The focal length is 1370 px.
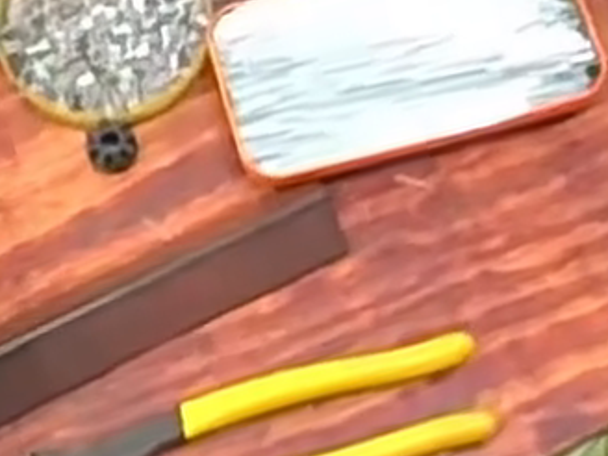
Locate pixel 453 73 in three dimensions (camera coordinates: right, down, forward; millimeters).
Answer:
(57, -59, 530)

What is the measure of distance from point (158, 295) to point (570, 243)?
157 mm

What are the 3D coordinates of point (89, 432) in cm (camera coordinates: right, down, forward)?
(-7.7, 7.4, 49.5)

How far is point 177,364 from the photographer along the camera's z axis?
1.663 ft

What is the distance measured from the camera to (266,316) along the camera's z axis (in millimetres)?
515

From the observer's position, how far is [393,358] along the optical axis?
49.6cm

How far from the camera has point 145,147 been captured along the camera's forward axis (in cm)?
53.6

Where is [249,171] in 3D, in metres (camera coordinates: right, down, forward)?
(-0.021, -0.021, 0.526)

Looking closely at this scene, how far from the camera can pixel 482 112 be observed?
526 millimetres

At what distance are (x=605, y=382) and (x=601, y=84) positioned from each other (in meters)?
0.123

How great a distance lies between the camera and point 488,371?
499 millimetres

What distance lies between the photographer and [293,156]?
52.2 cm

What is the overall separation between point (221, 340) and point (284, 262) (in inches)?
1.51

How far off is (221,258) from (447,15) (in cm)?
13.1

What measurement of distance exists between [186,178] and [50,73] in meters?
0.069

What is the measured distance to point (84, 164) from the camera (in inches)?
21.10

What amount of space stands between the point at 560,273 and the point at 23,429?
0.679 feet

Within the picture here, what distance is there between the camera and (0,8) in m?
0.554
